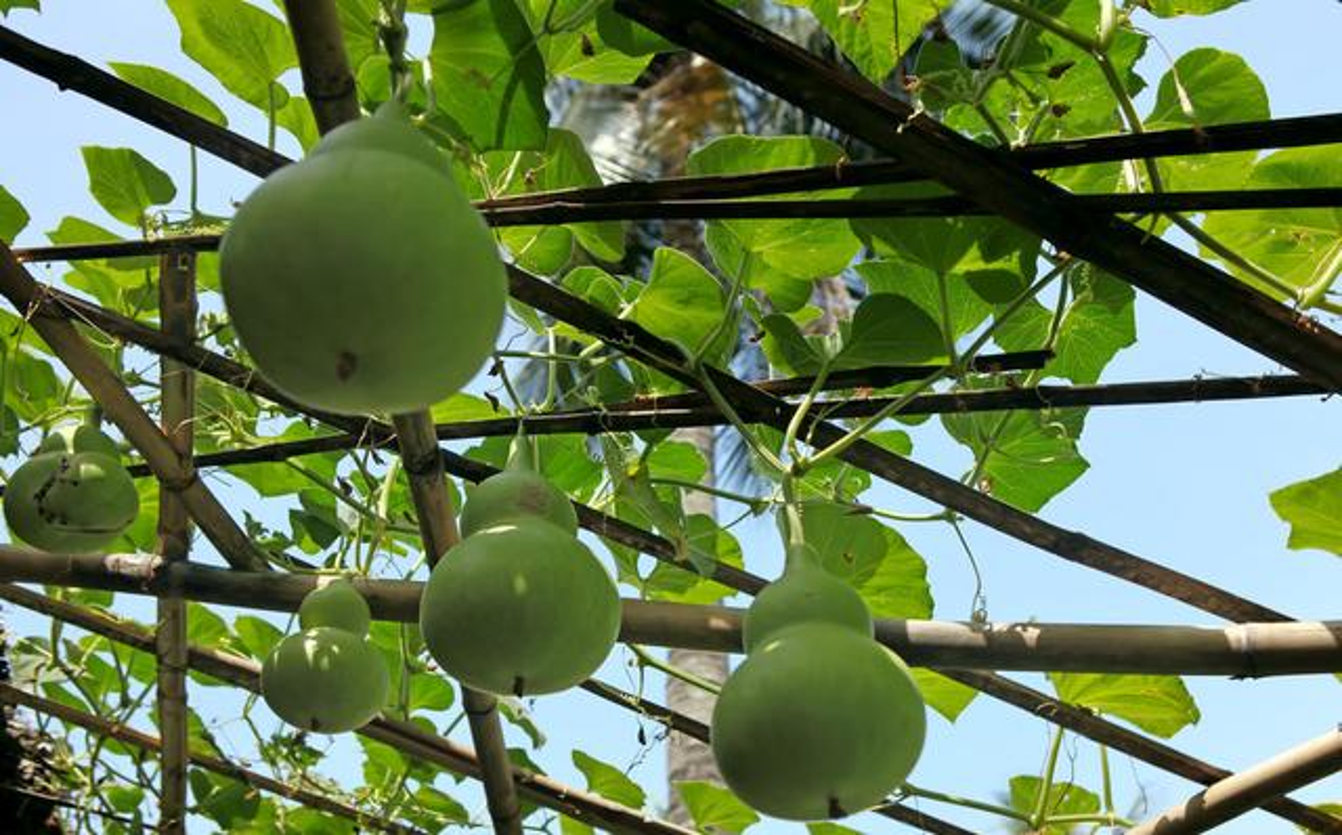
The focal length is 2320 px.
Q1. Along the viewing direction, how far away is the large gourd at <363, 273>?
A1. 1.45 m

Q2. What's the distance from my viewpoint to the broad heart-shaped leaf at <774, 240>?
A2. 2.19 m

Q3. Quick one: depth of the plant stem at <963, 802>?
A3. 2.54 m

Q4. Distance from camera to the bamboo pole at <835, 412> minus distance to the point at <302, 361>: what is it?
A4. 0.88 m

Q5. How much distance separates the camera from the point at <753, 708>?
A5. 1.64 m

